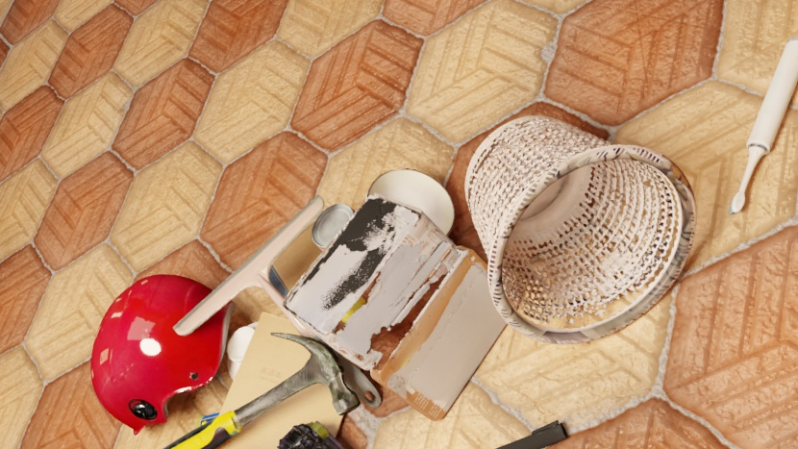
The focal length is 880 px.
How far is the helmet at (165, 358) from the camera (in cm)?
119.4
